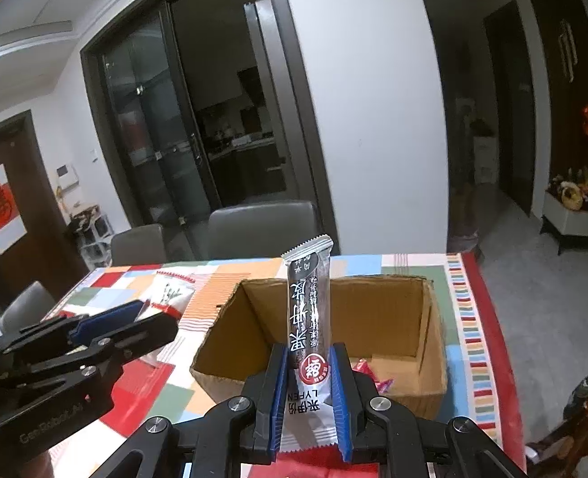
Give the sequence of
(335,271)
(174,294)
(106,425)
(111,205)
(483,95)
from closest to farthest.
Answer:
(174,294) < (106,425) < (335,271) < (111,205) < (483,95)

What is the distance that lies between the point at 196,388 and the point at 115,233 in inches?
85.19

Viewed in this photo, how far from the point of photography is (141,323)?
0.413 ft

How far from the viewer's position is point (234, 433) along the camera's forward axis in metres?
0.06

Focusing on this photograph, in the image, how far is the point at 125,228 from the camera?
196.5 centimetres

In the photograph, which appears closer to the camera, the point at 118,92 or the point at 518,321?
the point at 518,321

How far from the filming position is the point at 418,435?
2.13 inches

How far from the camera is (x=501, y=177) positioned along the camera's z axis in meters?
2.55

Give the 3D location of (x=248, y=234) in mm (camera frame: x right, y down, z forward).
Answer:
(-130, -13, 788)

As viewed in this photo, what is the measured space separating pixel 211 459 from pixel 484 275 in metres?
1.86

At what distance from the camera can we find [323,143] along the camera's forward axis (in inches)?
50.17

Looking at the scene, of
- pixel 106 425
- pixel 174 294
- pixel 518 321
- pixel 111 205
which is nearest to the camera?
pixel 174 294

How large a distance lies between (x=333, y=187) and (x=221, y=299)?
0.94 metres

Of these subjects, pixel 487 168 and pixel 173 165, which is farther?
pixel 487 168

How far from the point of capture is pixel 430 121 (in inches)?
41.91

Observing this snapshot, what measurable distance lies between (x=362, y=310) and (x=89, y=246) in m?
2.38

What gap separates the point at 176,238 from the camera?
2.01 meters

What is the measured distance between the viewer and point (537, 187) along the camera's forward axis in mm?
1724

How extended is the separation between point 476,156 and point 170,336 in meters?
3.52

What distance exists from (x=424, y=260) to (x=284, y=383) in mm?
542

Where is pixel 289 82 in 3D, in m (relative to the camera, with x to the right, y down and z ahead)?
(-0.034, -0.805, 1.254)

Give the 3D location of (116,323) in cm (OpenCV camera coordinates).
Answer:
(-11.5, 4.9, 14.5)

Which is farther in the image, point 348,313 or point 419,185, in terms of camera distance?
point 419,185
